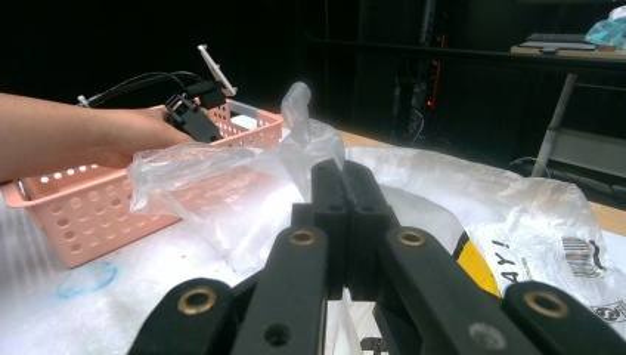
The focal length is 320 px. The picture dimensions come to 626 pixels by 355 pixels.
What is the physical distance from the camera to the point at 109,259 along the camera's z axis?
31.9cm

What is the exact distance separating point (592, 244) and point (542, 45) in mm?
1004

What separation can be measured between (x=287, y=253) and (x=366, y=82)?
1506mm

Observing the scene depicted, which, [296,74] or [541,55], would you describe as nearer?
[541,55]

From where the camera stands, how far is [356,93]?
146.1 cm

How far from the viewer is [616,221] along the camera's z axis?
0.361 metres

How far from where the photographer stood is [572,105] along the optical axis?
4.190 feet

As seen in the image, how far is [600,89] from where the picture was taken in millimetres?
1204

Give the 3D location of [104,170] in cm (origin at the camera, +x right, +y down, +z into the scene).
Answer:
(-30.9, -0.9, 47.2)

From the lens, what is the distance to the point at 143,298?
27.4 cm

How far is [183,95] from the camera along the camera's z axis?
39.5 centimetres

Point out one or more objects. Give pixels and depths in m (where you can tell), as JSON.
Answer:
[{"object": "bag", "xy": [244, 193]}, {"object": "basket", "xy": [89, 215], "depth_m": 0.297}]

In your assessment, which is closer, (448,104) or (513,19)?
(513,19)

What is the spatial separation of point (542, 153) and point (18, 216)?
1675 millimetres

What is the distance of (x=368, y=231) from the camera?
8.0 centimetres

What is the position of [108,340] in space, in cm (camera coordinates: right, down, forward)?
(-15.4, 12.3, 24.0)

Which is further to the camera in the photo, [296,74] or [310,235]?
[296,74]

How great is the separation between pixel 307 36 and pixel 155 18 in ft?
1.964
